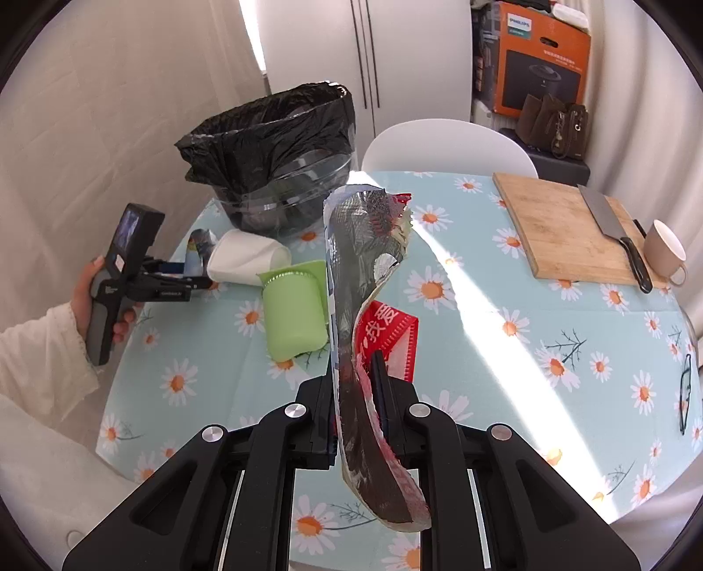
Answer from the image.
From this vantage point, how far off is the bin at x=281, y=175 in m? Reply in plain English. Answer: It's 0.283 meters away.
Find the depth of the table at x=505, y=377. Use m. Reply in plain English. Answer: 0.235 meters, roughly.
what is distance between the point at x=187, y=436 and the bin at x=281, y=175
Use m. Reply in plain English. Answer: Best guess: 0.317 meters.
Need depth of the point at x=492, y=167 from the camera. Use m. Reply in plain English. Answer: Estimated at 0.462 meters.
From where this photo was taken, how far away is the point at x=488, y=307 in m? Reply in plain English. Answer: I'd estimate 0.286 meters.
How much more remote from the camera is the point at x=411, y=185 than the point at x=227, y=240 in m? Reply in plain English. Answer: Around 0.125 meters, I think.
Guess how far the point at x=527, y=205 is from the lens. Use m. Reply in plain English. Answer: The point at x=527, y=205 sits about 0.363 meters away.
